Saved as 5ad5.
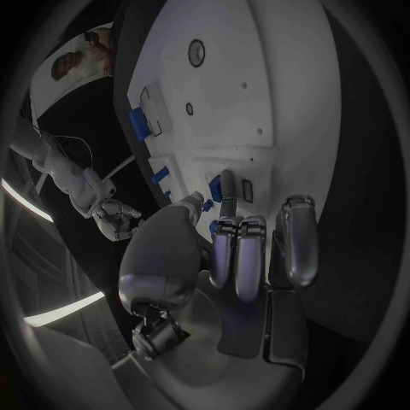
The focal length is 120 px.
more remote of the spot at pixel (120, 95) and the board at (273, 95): spot at pixel (120, 95)
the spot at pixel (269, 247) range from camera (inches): 6.1
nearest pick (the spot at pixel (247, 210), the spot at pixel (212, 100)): spot at pixel (212, 100)
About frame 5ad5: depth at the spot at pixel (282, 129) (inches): 2.8
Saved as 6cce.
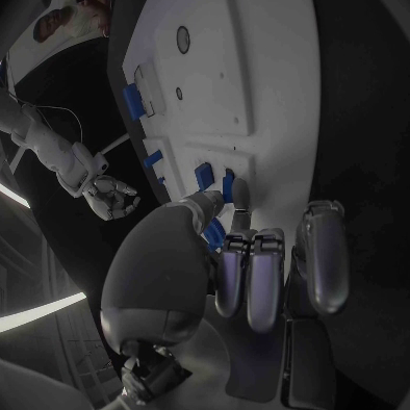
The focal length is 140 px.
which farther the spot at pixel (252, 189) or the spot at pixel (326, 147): spot at pixel (252, 189)
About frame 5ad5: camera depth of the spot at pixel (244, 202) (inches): 5.3
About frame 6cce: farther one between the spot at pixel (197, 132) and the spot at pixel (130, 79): spot at pixel (130, 79)
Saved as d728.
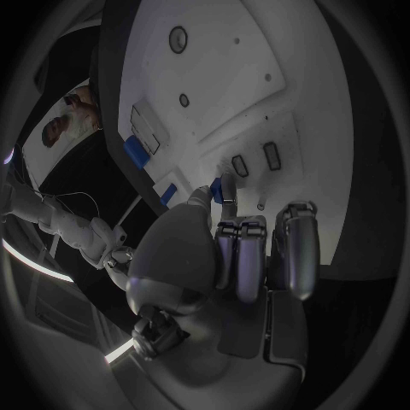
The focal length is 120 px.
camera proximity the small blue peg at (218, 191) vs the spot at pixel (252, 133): spot at pixel (252, 133)
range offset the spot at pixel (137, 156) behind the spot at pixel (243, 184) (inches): 2.9
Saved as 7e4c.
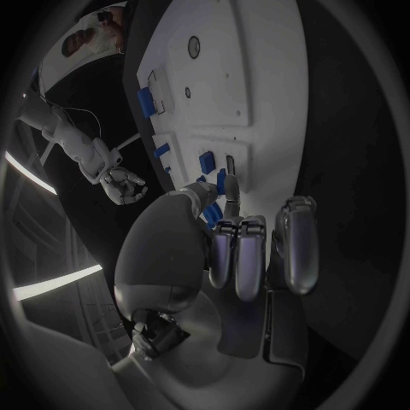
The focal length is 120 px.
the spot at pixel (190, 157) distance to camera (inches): 9.2
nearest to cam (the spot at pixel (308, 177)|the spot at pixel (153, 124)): spot at pixel (308, 177)
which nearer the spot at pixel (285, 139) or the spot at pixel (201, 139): spot at pixel (285, 139)
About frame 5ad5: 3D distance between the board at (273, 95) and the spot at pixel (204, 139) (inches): 3.3
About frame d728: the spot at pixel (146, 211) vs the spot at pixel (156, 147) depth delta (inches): 51.1
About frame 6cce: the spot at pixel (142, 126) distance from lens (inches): 13.1
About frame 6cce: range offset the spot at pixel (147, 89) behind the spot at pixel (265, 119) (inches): 3.4
